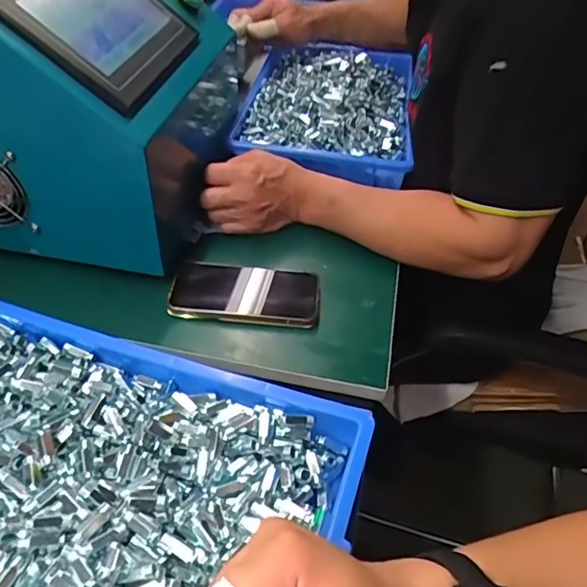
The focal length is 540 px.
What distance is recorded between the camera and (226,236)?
65.0 cm

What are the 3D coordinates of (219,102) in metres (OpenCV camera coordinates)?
(-0.106, -0.273, 0.774)

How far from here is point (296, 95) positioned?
2.516ft

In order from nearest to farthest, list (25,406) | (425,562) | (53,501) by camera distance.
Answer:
(425,562), (53,501), (25,406)

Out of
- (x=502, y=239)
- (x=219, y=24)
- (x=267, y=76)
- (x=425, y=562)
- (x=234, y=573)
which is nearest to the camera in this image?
(x=234, y=573)

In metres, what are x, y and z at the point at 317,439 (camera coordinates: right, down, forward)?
(0.019, 0.117, 0.433)

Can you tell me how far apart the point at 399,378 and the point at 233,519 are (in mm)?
548

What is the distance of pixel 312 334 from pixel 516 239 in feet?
0.755

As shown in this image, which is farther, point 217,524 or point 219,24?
point 219,24

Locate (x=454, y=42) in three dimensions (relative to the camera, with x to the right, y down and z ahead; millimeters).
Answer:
(147, -229, 492)

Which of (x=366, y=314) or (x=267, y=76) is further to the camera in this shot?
(x=267, y=76)

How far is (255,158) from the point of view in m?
0.626

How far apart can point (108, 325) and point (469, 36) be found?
44.9 cm

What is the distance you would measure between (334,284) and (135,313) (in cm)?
21.7

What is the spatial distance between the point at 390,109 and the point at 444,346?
35.4cm

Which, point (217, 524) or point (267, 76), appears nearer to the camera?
point (217, 524)

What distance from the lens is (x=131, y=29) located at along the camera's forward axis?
20.87 inches

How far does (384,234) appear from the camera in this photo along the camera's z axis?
0.605 meters

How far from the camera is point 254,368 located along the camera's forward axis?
0.513 metres

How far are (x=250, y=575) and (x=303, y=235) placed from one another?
45.2 centimetres

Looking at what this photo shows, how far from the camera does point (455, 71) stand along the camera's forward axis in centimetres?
54.2

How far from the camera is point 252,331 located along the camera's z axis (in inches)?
21.47

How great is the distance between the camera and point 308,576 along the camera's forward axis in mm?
260
